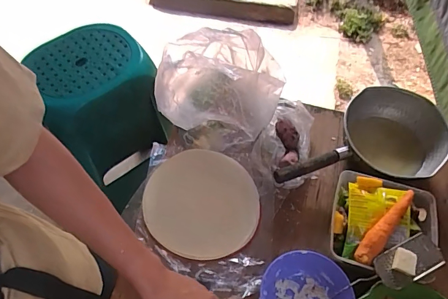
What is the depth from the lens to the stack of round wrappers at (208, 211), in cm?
67.0
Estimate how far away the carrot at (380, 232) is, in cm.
59.2
